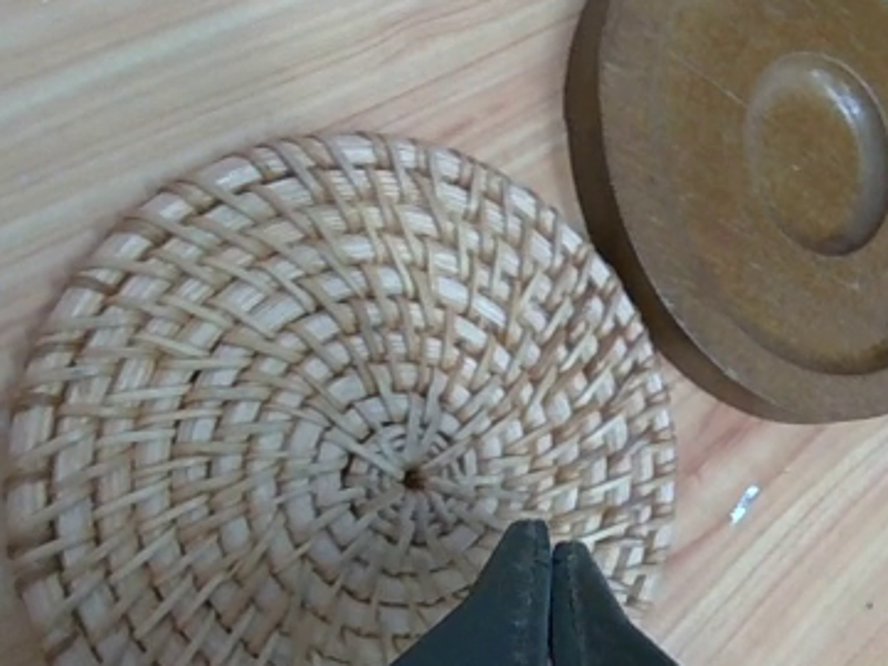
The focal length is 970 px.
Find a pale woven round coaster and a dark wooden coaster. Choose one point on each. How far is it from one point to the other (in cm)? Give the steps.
Pale woven round coaster: at (344, 358), depth ~ 14.6 cm
Dark wooden coaster: at (788, 139), depth ~ 19.1 cm
Difference in the image plane ~ 9.1 cm
Depth difference = 19.1 - 14.6 = 4.5 cm
Distance = sqrt(difference in the image plane**2 + depth difference**2) = sqrt(9.1**2 + 4.5**2) = 10.2 cm
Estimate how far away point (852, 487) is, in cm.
20.5
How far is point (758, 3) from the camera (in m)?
0.186
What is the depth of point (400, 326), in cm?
15.1
